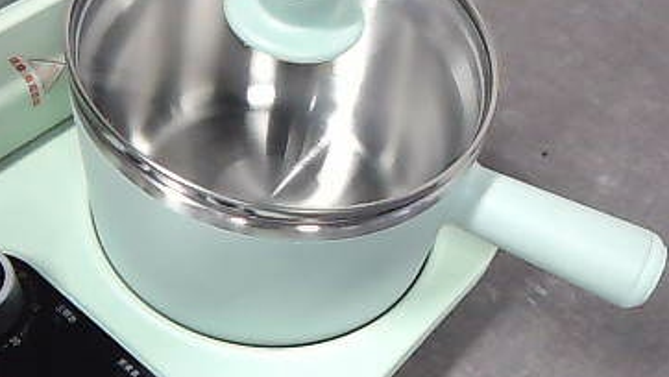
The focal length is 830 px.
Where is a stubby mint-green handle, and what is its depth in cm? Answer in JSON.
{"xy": [596, 250], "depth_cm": 31.7}
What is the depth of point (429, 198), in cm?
28.8
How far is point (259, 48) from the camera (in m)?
0.285
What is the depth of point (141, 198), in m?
0.280
